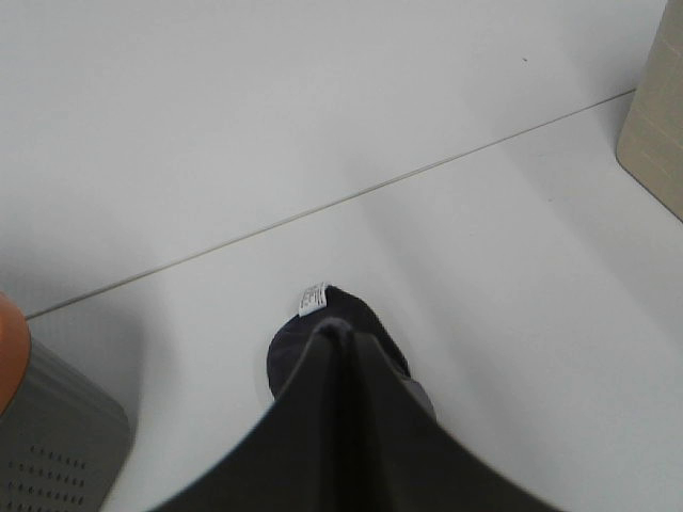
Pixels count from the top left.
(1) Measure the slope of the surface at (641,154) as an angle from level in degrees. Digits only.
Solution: 88
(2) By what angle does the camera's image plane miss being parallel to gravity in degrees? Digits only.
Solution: 59
